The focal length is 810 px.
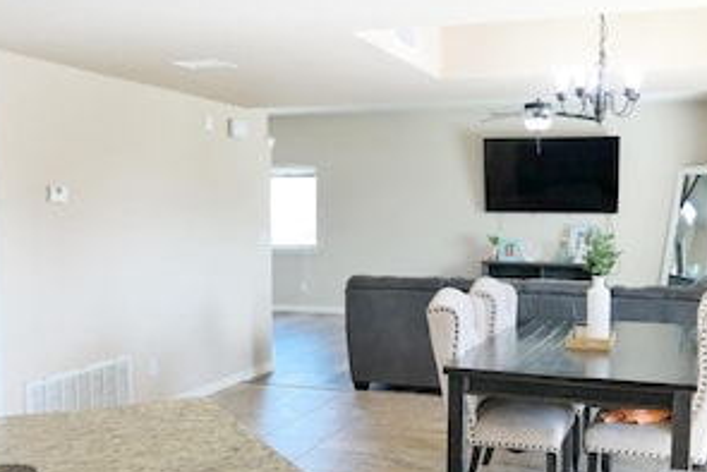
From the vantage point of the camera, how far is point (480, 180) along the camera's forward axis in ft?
30.8

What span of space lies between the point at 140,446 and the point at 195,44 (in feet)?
8.72

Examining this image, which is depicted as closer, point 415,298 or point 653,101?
point 415,298

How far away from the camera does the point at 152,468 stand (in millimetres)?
1780

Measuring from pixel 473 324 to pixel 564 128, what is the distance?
5392mm

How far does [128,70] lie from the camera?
16.3ft

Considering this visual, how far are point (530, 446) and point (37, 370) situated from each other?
281 cm

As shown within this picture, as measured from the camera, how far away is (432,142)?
9606 millimetres

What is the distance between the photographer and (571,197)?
29.0 feet

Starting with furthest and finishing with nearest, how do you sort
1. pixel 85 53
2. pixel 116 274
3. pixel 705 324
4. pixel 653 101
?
pixel 653 101
pixel 116 274
pixel 85 53
pixel 705 324

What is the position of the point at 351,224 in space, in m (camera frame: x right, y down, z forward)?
(-0.02, -0.13, 10.04)

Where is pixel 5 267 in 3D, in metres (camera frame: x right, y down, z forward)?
(-1.85, 0.17, 4.41)

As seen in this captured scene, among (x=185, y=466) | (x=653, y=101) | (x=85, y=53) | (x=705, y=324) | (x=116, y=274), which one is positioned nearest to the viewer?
(x=185, y=466)

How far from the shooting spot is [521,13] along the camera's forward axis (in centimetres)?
363

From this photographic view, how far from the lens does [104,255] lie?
5163mm

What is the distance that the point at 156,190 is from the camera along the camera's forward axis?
18.7ft

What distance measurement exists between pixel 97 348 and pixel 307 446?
1.46 metres

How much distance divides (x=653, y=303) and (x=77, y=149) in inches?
156

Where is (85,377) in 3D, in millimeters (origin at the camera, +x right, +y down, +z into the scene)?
(-1622, 865, 4949)

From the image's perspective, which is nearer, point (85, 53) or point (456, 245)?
point (85, 53)

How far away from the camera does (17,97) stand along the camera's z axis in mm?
4507

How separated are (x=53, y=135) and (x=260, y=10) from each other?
189 cm

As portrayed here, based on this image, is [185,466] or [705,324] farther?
[705,324]
